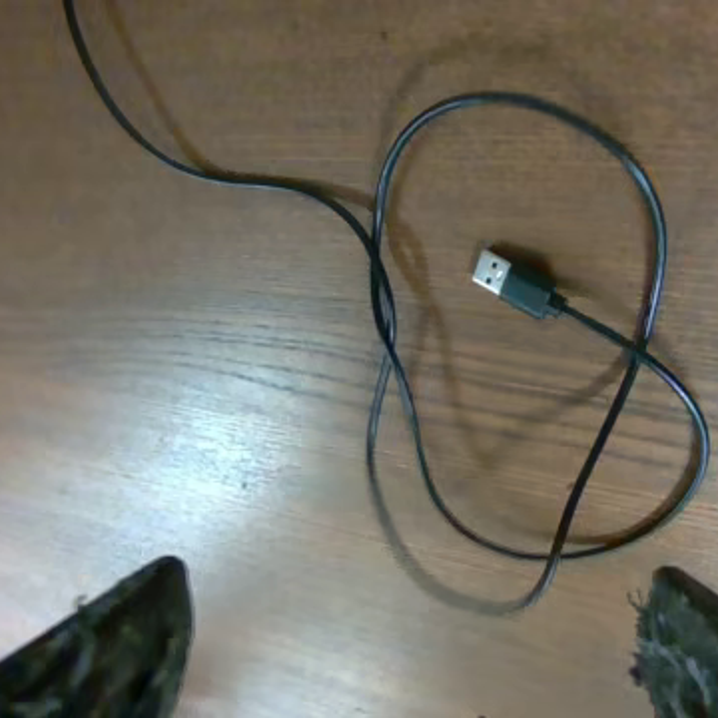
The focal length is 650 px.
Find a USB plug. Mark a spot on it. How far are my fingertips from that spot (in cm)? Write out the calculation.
Where the fingertips would meet: at (421, 594), depth ≈ 9.5 cm
USB plug: at (511, 280), depth ≈ 22.0 cm
Forward = object depth - fingertip depth = 22.0 - 9.5 = 12.5 cm
Right of the fingertips ≈ 3.0 cm
Down from the fingertips ≈ -6.1 cm
Total distance = sqrt(forward^2 + right^2 + down^2) = sqrt(12.5^2 + 3.0^2 + (-6.1)^2) = 14.2 cm
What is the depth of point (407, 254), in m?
0.240
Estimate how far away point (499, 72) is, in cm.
20.3
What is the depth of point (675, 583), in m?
0.084
